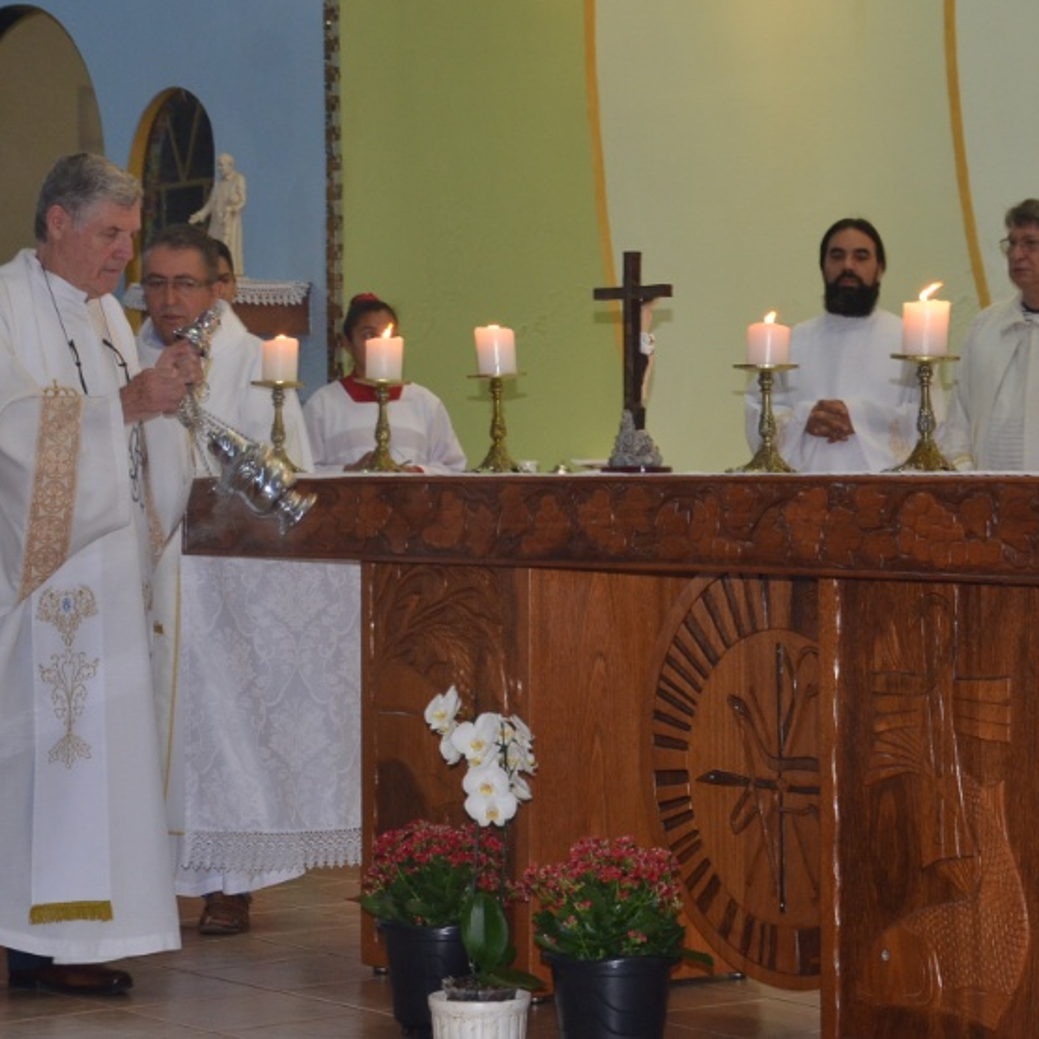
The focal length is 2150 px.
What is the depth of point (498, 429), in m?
5.141
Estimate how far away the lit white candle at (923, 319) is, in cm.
425.0
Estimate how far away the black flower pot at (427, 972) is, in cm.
427.3
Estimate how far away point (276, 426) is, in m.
5.477
